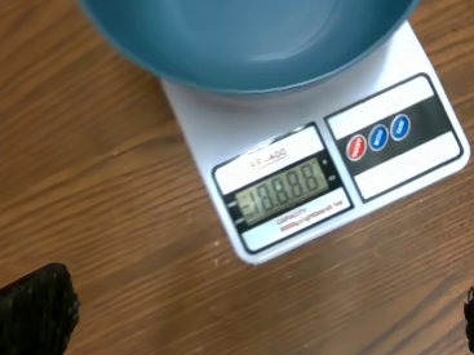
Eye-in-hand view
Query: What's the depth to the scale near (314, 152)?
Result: 24.7 cm
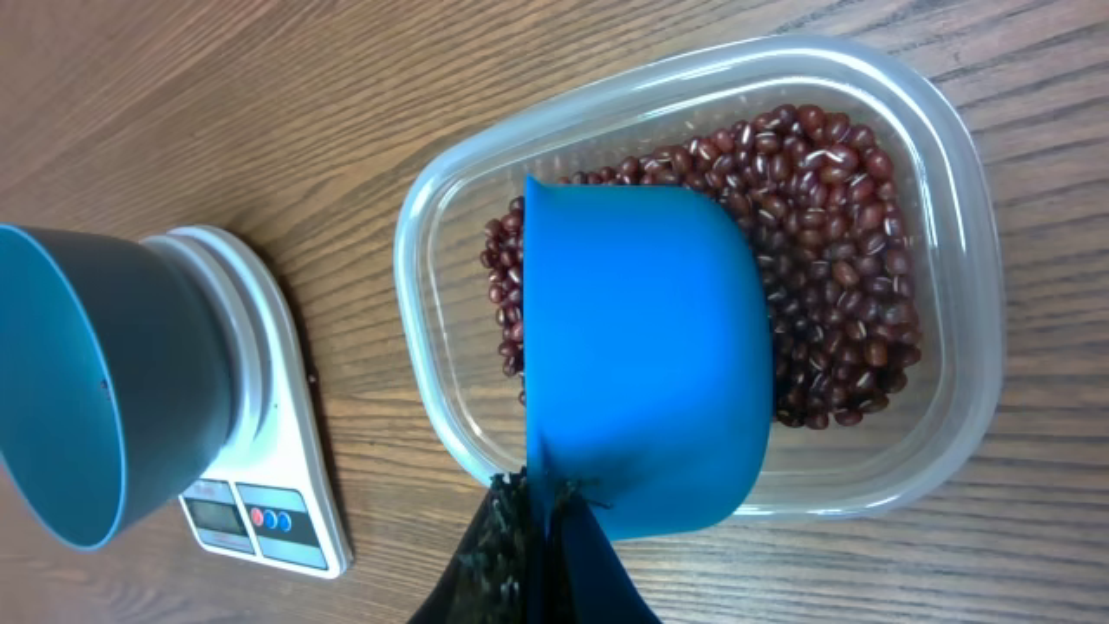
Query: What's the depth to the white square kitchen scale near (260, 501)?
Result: 35.0 cm
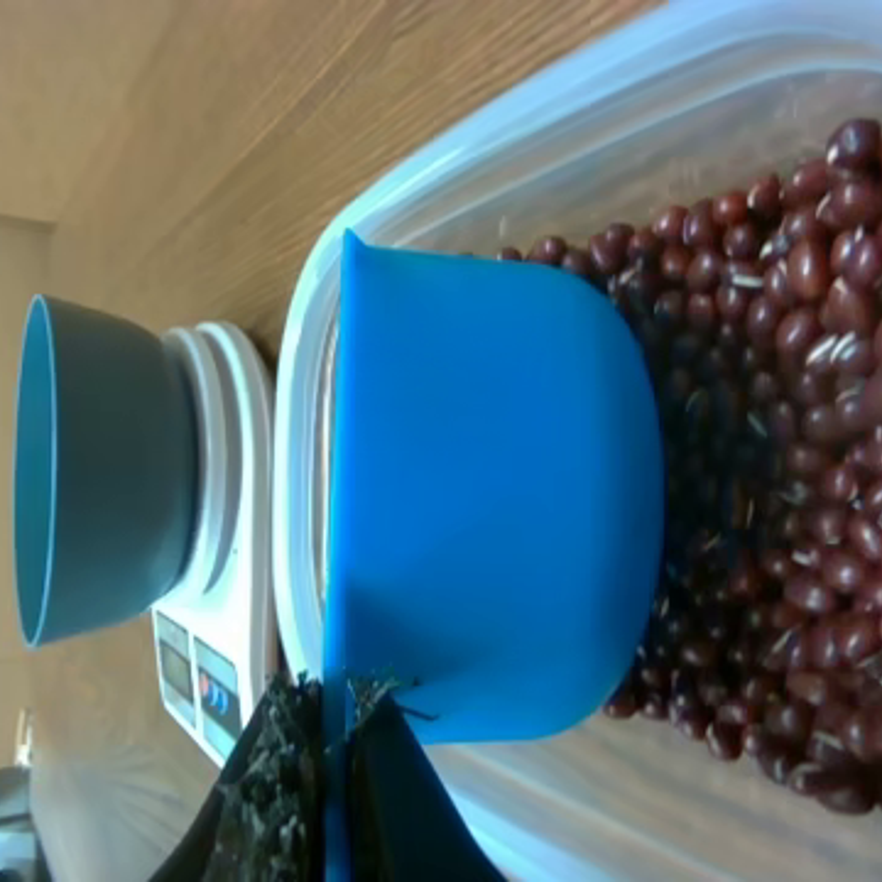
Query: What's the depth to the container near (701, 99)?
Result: 10.1 cm
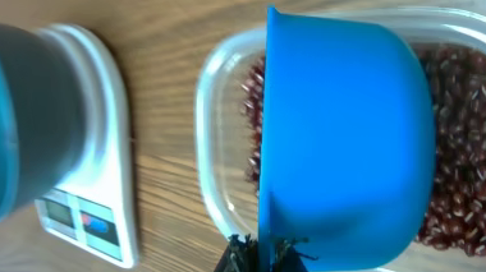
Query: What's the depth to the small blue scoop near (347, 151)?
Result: 11.0 cm
